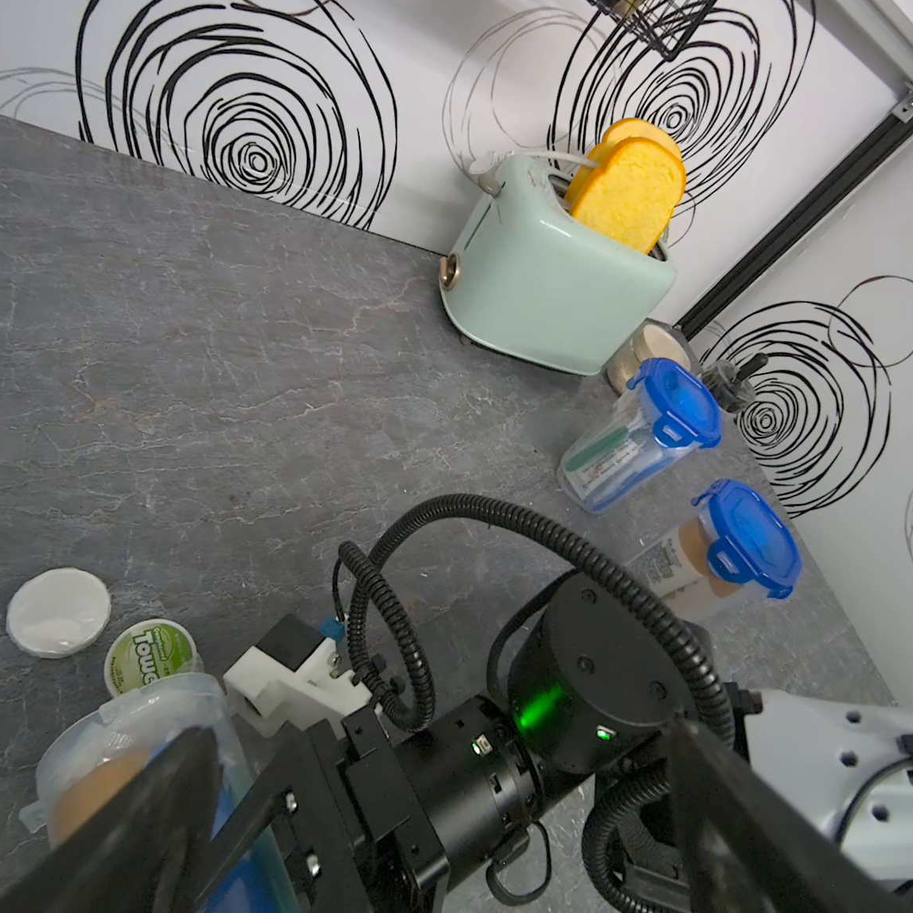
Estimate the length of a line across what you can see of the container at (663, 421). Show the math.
True span ≈ 15.6 cm
Edges: (587, 510), (699, 382)
Span in the image = √((699 - 587)² + (510 - 382)²) = 170 px
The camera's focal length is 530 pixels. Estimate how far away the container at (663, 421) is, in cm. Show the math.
Distance = focal length × true span / span in the image = 530 × 15.6 / 170 = 48.6 cm
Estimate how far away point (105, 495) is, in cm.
34.0
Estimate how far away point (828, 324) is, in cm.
78.7
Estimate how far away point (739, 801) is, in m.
0.07
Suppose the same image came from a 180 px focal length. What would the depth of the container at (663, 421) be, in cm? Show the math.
Distance = focal length × true span / span in the image = 180 × 15.6 / 170 = 16.5 cm
